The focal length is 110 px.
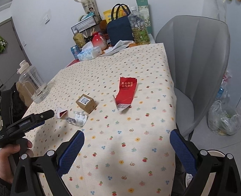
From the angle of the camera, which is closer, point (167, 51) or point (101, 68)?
point (101, 68)

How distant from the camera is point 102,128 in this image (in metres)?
0.216

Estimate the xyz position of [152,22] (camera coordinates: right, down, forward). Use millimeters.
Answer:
(269, -669, 755)

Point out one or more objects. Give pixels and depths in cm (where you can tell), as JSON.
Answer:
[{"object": "red packet", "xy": [126, 91], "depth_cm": 27.3}, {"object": "grey chair", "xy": [193, 66], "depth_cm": 45.1}, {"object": "box", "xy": [86, 103], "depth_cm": 25.1}, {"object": "plastic trash bag", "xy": [224, 119]}, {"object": "small wrapper", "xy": [61, 113], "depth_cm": 28.1}, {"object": "blister pack", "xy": [78, 118], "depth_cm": 25.8}]

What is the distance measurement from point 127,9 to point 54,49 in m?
1.033

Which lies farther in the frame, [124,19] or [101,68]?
[124,19]

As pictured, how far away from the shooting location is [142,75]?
0.313 m

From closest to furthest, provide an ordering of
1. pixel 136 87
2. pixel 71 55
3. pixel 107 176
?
pixel 107 176 < pixel 136 87 < pixel 71 55

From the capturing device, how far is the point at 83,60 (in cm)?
62.8

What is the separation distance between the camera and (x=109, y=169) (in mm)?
148

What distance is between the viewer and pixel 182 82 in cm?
57.7

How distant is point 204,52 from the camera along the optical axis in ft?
1.138

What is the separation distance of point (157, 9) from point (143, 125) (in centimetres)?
97.0

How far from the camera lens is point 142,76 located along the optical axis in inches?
12.32

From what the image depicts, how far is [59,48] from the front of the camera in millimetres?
1092

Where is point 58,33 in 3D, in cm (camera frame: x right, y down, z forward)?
(-74.0, -75.2, 95.9)

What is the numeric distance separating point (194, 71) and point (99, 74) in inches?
18.23

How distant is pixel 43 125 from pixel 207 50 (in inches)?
27.72
